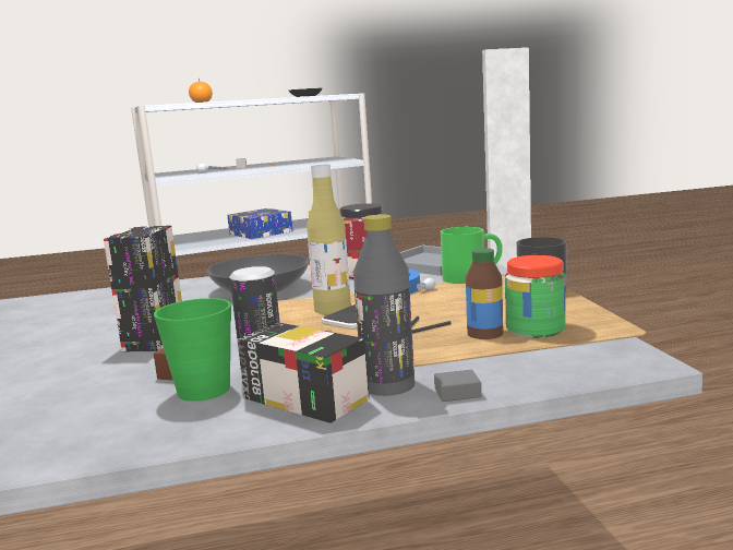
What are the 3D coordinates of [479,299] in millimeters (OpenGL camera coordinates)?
(151, -33, -919)

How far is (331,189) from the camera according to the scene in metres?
1.071

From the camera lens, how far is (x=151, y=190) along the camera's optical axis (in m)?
1.806

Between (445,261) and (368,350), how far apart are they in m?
0.485

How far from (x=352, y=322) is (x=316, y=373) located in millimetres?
309

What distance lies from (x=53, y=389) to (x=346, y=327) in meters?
0.392

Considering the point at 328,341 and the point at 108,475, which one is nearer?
the point at 108,475

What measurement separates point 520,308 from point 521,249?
217mm

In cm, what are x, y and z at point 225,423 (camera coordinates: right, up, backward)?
(-15.0, -15.8, -74.1)

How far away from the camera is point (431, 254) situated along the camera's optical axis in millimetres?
1458

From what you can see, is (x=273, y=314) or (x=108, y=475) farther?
(x=273, y=314)

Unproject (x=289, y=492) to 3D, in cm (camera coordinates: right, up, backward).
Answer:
(-19.2, -54.4, -173.5)

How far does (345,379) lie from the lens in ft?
2.394

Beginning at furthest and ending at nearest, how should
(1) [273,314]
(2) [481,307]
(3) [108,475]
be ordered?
(2) [481,307] > (1) [273,314] > (3) [108,475]

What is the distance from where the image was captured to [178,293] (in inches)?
41.24

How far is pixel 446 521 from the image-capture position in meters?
1.565

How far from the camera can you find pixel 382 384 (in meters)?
0.777

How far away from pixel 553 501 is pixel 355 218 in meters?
0.850

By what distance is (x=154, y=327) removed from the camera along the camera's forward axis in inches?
38.56

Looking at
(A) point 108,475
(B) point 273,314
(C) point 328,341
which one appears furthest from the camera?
(B) point 273,314

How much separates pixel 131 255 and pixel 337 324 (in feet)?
0.998

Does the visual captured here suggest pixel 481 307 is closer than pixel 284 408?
No

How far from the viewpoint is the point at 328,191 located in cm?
106.7
